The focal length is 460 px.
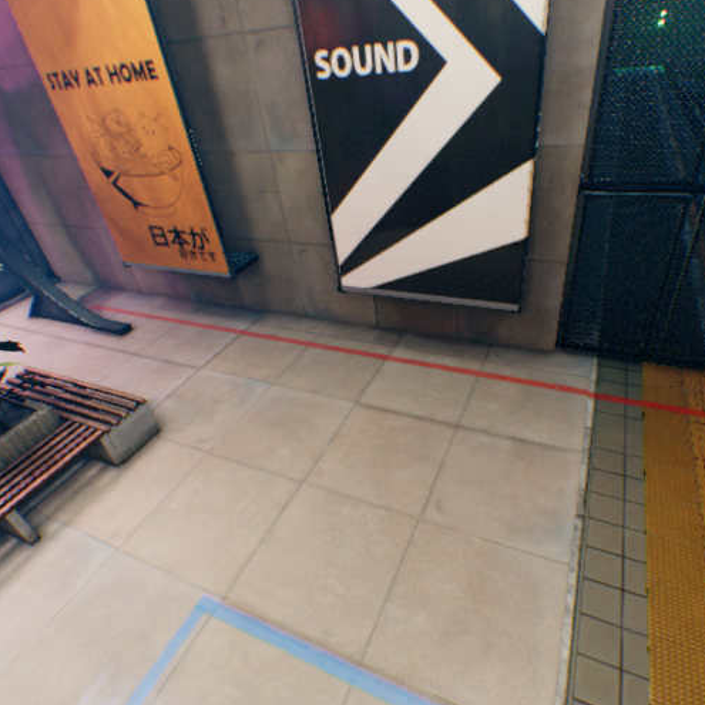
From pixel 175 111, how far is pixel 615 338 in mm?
7079

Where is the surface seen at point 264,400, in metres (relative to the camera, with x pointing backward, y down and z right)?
(-6.95, 0.73, -1.31)

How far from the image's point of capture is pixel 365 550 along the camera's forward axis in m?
4.70

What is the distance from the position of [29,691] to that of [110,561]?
1.19 meters

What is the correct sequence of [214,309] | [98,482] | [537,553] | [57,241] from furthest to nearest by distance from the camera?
1. [57,241]
2. [214,309]
3. [98,482]
4. [537,553]

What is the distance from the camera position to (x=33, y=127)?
9316mm

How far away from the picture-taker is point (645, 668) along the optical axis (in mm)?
3531

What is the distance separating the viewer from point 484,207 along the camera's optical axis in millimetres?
5322

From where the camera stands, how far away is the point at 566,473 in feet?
16.8

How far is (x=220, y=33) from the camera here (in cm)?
651

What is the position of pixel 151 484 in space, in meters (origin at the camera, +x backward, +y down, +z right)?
(-5.87, 1.67, -2.52)

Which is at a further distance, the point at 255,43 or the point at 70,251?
the point at 70,251

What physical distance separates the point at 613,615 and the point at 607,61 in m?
5.59

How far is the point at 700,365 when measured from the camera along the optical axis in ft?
20.3

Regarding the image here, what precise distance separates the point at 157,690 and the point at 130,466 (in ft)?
9.62

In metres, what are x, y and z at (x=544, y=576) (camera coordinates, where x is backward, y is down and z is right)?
(-4.21, 2.11, 1.82)

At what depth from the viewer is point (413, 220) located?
5.82 meters

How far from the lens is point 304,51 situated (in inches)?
208

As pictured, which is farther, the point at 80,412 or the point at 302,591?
the point at 80,412

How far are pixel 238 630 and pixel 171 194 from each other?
20.7 feet

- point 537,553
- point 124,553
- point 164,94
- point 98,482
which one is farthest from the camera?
point 164,94

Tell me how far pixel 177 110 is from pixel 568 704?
7.98m

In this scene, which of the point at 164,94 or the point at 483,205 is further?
the point at 164,94
